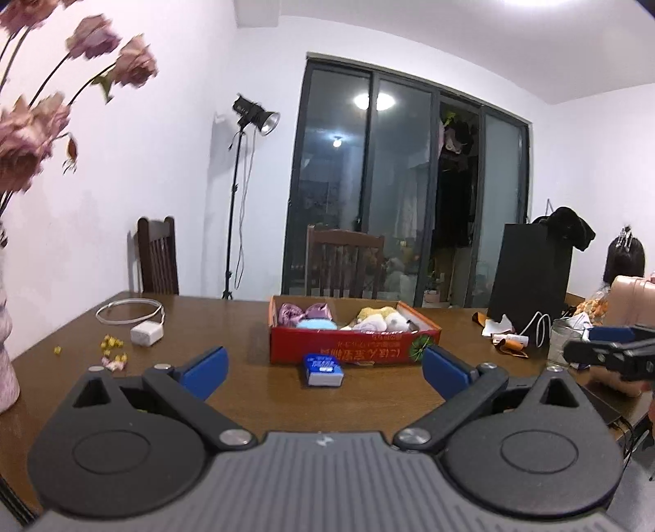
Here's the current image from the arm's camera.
A rope from the camera is just long enough to reach the blue tissue pack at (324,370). Would it reach the yellow plush too?
No.

Pulled directly away from the camera, would the blue tissue pack lead the way ahead of the yellow plush?
No.

